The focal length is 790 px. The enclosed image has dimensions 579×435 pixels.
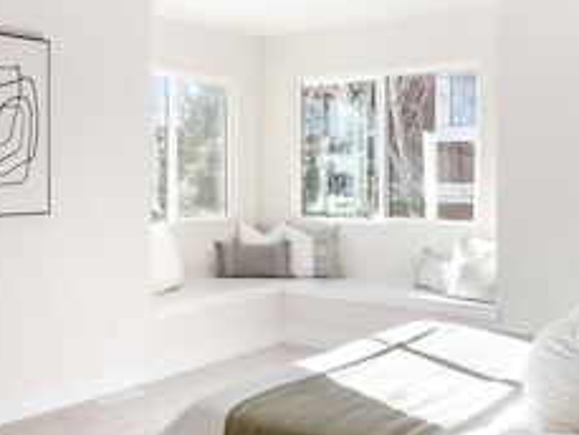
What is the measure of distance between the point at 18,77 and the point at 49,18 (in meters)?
0.40

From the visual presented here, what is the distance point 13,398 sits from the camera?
12.3 ft

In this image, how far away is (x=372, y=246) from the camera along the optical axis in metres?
6.20

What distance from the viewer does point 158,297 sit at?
502 centimetres

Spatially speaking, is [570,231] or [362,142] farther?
[362,142]

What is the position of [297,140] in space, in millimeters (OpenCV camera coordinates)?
(25, -627, 6535)

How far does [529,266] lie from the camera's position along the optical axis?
4.87 metres

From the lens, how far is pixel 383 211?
622 cm

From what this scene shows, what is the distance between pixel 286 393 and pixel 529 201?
264 centimetres

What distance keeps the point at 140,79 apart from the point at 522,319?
2.56 meters

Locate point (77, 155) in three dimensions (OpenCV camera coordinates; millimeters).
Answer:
(-1137, -332, 4084)

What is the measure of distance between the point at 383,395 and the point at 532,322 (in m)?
2.41

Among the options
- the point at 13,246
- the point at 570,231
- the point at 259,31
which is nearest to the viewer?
the point at 13,246

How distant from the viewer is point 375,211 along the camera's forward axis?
6272 mm

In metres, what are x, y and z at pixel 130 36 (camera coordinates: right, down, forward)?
(-0.91, -1.04, 4.40)

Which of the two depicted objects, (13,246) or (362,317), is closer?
(13,246)

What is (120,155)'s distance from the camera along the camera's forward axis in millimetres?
4363

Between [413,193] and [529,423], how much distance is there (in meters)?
3.77

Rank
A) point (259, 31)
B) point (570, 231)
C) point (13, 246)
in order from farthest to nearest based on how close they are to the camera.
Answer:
point (259, 31) > point (570, 231) > point (13, 246)

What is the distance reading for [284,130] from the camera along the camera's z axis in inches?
258

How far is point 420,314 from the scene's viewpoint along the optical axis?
5.31 m

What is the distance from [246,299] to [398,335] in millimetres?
2006
